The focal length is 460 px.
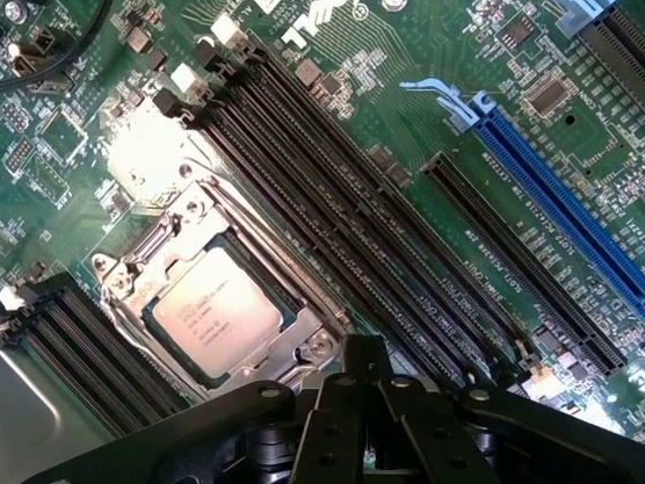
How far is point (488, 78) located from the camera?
0.14 meters

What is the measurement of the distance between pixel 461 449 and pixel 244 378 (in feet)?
0.37

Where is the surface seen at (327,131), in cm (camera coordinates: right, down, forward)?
(0.2, -3.7, 15.3)

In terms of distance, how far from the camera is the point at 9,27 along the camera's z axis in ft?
0.57

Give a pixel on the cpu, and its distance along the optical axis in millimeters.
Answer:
[217, 311], 173 millimeters

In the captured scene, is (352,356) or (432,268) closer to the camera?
(352,356)

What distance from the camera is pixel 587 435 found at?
0.291 feet

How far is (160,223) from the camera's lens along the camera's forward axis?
0.17 meters

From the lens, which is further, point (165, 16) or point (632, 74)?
point (165, 16)

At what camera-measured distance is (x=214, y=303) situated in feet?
0.56

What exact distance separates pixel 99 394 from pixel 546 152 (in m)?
0.20

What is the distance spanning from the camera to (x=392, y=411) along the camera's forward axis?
0.328ft

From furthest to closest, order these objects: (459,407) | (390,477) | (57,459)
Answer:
(57,459), (459,407), (390,477)

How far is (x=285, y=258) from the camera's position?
0.550ft

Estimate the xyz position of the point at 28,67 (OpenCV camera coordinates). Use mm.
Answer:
(-105, -62, 160)

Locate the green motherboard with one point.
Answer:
(414, 76)

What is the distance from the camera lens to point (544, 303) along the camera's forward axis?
0.472 ft

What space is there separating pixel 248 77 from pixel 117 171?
0.07 metres

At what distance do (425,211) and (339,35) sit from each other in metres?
0.07
